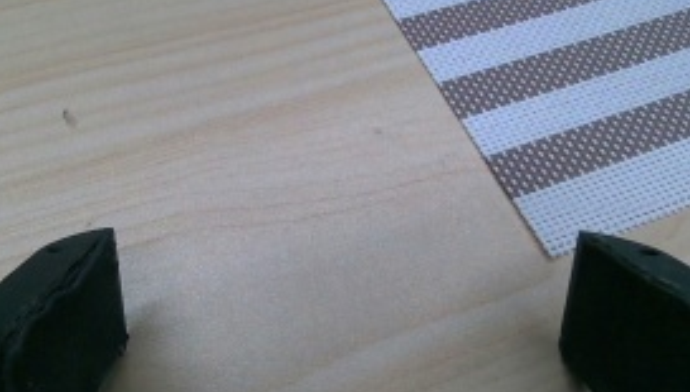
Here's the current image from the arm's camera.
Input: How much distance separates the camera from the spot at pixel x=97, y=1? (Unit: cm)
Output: 14.4 cm
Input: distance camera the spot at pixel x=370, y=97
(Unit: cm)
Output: 13.3 cm
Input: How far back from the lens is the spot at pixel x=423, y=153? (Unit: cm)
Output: 12.5 cm
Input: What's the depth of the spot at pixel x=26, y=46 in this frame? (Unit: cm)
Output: 13.4 cm
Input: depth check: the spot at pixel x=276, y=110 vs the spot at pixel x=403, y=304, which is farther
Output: the spot at pixel x=276, y=110
